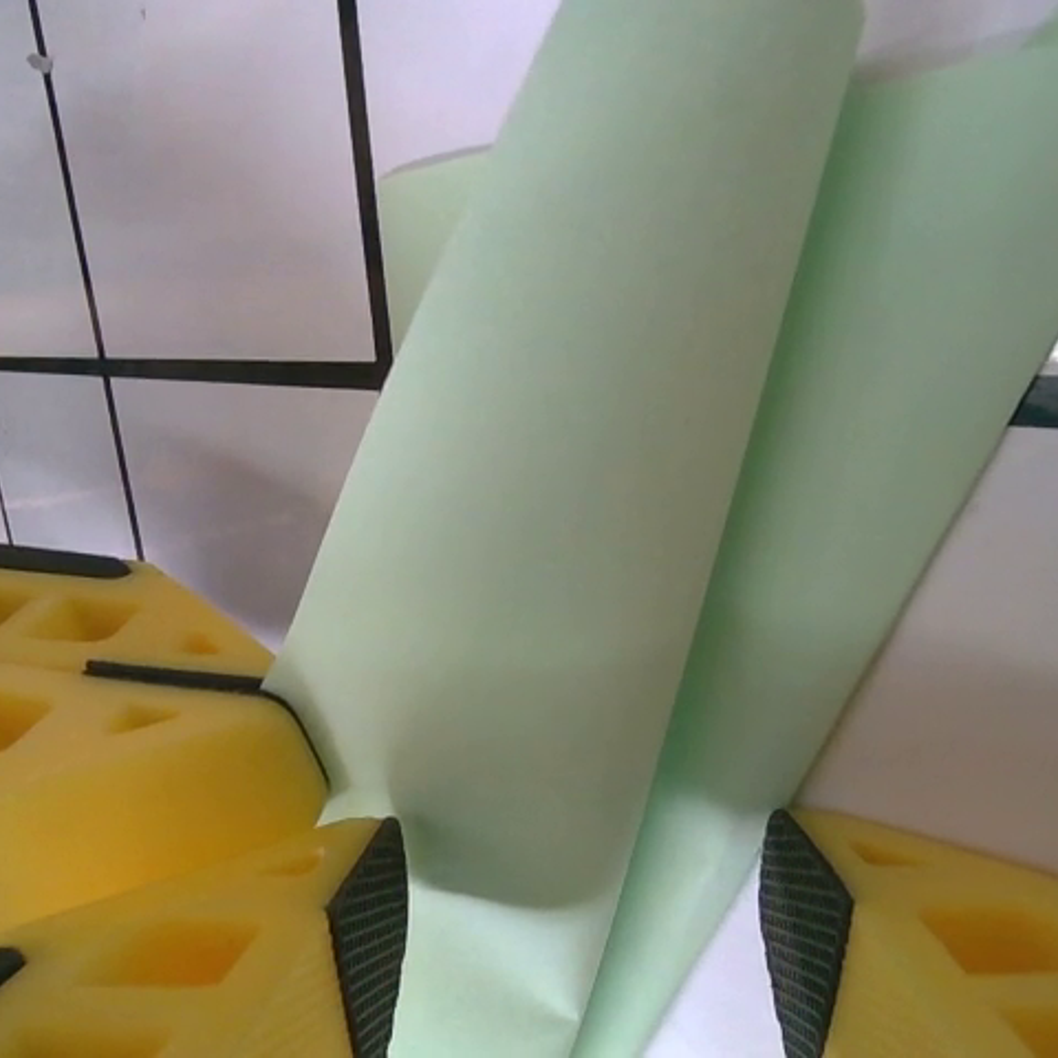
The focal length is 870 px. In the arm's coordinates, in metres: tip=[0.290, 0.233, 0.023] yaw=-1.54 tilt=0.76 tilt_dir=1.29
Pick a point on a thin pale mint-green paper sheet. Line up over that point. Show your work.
Thin pale mint-green paper sheet: at (483, 660)
Where the gripper would land: (599, 851)
Gap right in the picture ≈ -0.007 m
Gap up in the picture ≈ 0.023 m
Picture right, in the arm's axes = (cos(yaw), sin(yaw)) = (cos(-1.54), sin(-1.54)) = (0.031, -1.000)
Picture up, in the arm's axes = (-sin(yaw), cos(yaw)) = (1.000, 0.031)
Move = gap right × picture right + gap up × picture up = -0.007 × (0.031, -1.000) + 0.023 × (1.000, 0.031) = (0.023, 0.008) m
New position = tip + move = (0.290, 0.233) + (0.023, 0.008) = (0.313, 0.241) m
Distance to move = √(0.023² + 0.008²) = 0.024 m
Lined up before moving (within 0.02 m)? 0.024 ≥ 0.02, so no
